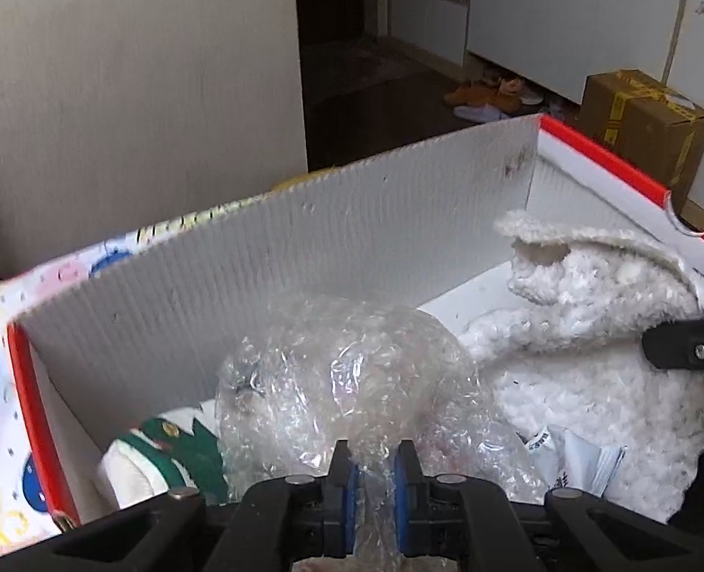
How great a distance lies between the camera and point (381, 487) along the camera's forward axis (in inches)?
5.55

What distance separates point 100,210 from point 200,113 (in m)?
0.296

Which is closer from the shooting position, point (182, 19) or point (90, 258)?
point (90, 258)

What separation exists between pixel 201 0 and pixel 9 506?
0.958 m

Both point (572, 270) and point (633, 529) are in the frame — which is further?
point (572, 270)

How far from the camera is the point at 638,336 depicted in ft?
0.594

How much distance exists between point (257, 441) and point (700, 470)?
0.170m

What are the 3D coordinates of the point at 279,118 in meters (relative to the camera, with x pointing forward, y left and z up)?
(1.166, 0.164, 0.382)

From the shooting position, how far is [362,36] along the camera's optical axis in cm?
283.6

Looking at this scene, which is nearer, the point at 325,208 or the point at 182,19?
the point at 325,208

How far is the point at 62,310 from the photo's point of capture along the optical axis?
0.182 m

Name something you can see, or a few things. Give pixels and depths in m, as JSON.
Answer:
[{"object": "white box", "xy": [251, 272], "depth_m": 0.227}]

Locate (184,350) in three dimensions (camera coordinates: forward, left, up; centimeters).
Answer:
(22.6, 7.4, -2.8)

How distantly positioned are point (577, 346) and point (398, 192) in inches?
4.33

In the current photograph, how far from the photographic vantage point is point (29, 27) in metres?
0.745

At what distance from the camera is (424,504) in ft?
0.326

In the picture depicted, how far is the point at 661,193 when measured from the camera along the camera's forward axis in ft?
0.729

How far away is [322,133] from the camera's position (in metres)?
2.059
